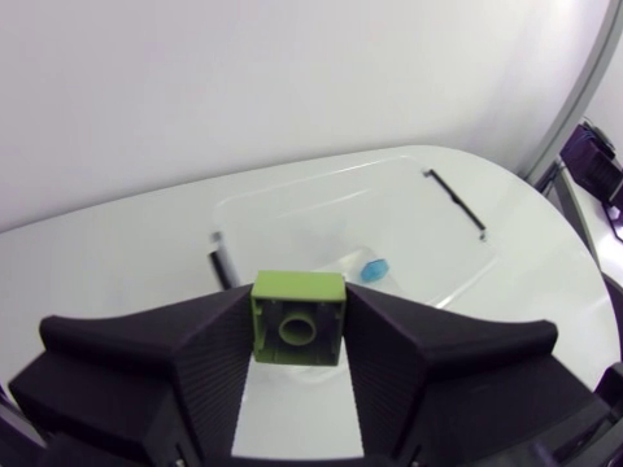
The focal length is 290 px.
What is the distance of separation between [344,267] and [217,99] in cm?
33.2

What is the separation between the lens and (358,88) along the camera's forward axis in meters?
0.510

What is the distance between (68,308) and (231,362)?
1.392 ft

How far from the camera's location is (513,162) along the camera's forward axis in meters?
1.250

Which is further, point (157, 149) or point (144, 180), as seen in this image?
point (144, 180)

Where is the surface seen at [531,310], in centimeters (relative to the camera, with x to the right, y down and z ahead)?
(45.5, 16.9, 47.0)

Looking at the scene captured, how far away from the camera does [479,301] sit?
464 millimetres

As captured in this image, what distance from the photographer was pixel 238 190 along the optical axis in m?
0.512

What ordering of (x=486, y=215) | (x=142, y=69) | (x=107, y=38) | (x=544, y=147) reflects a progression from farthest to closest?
(x=544, y=147) > (x=486, y=215) > (x=142, y=69) > (x=107, y=38)

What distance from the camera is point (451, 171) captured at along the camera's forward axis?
0.679 m

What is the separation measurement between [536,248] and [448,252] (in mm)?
312

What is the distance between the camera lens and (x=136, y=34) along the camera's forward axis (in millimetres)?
262

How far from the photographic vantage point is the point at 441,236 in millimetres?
537

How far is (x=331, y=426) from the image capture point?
31.3 centimetres

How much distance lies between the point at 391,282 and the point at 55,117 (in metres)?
0.581

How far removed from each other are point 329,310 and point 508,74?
96.8cm

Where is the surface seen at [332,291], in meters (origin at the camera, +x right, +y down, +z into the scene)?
(0.007, 0.019, 0.097)

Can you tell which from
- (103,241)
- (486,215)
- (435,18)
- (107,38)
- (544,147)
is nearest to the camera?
(107,38)

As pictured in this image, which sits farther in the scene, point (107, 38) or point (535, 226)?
point (535, 226)

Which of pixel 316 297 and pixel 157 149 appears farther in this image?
pixel 157 149

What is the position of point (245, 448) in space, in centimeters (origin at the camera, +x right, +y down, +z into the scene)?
(-7.4, 26.0, 27.8)

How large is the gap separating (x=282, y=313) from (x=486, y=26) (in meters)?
0.763

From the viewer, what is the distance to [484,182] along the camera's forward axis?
2.260ft
